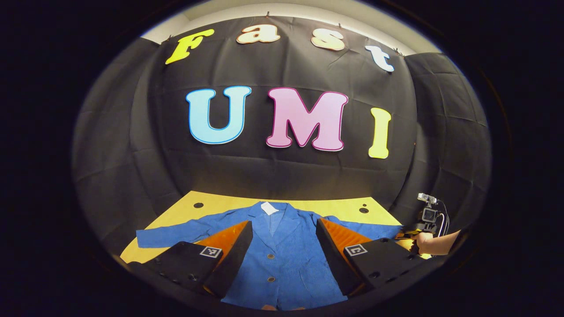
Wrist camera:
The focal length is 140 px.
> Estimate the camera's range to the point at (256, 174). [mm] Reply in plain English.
The point at (256, 174) sits 684 millimetres from the camera.
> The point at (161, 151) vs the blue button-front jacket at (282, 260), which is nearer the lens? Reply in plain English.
Measured from the camera, the closer of the point at (161, 151) and the blue button-front jacket at (282, 260) is the blue button-front jacket at (282, 260).
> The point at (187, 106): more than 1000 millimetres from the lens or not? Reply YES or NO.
NO.
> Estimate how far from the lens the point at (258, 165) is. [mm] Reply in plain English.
In camera coordinates, the point at (258, 165) has a depth of 672 millimetres.
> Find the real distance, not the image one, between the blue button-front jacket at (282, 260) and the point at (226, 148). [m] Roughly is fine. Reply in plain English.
The Euclidean distance from the blue button-front jacket at (282, 260) to the point at (226, 148) measures 0.57 metres.
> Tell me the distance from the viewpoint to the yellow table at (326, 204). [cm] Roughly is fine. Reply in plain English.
The range from the camera to the yellow table at (326, 204) is 64 centimetres.
